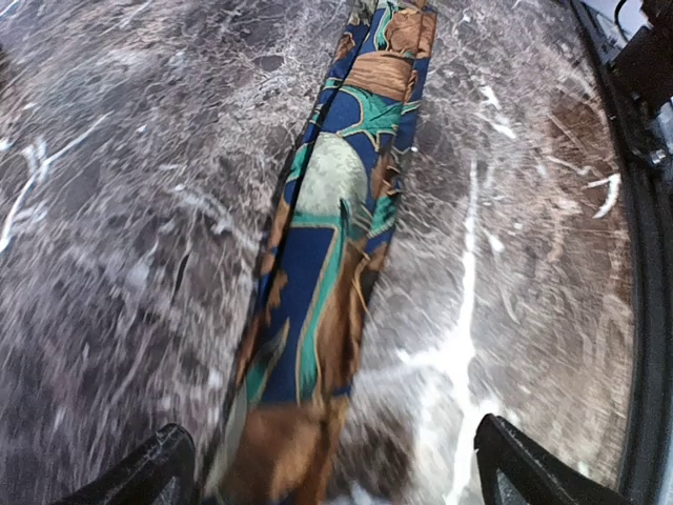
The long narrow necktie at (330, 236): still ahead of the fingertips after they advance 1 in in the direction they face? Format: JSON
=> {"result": true}
